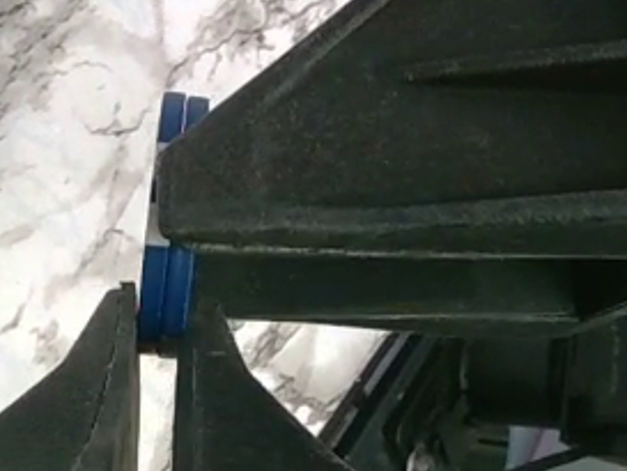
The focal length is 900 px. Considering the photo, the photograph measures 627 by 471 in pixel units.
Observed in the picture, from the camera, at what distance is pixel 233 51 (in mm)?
407

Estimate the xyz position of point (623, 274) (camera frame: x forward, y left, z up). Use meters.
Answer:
(0.156, -0.051, -0.006)

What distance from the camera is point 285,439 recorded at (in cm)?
8.7

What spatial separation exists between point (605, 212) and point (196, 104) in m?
0.06

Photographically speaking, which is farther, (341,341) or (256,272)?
(341,341)

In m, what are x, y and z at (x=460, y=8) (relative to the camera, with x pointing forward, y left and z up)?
(0.127, -0.020, 0.032)

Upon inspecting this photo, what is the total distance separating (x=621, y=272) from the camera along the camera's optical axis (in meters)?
0.16

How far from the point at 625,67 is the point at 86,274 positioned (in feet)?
0.81

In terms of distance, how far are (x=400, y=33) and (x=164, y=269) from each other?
1.81 inches

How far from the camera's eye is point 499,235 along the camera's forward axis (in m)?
0.12

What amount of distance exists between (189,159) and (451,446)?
476 millimetres

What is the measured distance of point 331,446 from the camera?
0.47 meters

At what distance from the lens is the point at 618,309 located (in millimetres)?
160

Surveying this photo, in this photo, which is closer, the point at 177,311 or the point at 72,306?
the point at 177,311

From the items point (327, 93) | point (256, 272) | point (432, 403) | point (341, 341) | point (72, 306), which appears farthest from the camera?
point (432, 403)

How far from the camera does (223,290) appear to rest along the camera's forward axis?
15.4 centimetres

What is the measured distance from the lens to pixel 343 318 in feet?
0.53

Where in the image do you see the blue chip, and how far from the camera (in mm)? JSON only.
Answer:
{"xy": [166, 288], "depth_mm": 126}
